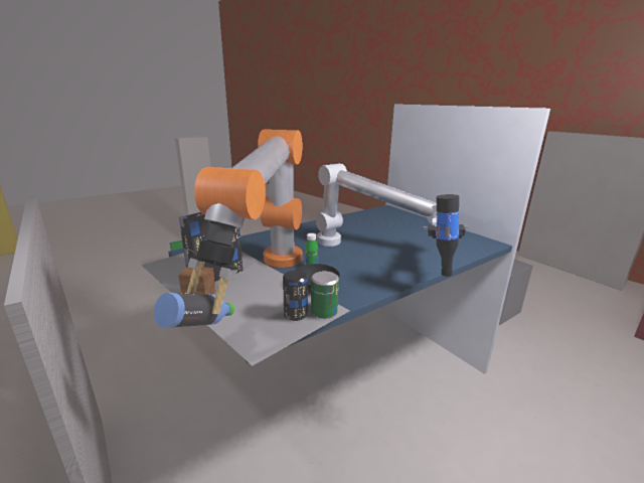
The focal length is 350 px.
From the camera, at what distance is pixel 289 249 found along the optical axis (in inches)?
49.19

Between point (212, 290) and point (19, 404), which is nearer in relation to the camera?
point (212, 290)

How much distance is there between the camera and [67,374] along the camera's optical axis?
2.650 feet

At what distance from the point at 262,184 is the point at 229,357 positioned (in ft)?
4.151

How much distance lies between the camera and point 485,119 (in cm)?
144.3

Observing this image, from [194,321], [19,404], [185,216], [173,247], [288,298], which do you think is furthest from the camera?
[173,247]

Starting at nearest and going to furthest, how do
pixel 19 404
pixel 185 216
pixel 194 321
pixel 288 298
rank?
1. pixel 194 321
2. pixel 288 298
3. pixel 185 216
4. pixel 19 404

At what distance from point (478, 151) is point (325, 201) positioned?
2.284 ft

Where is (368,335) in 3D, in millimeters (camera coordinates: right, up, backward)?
(260, -523, -1969)

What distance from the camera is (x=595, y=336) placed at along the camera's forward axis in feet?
6.528

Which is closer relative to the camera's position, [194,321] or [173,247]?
[194,321]

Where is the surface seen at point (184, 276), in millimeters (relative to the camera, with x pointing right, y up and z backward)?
(-389, -98, -1003)

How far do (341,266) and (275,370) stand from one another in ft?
2.481

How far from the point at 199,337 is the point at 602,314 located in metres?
2.422

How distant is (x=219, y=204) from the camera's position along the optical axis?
737 mm

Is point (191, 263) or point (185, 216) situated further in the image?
point (185, 216)

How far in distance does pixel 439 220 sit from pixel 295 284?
430mm

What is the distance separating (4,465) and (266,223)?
126.3 centimetres

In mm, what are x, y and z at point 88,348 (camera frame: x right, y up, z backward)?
(-1212, -555, -1835)

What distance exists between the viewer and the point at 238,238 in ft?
3.811

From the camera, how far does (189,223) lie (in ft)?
3.326

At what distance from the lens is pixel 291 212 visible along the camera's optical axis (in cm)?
117.1

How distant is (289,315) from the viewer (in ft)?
3.075
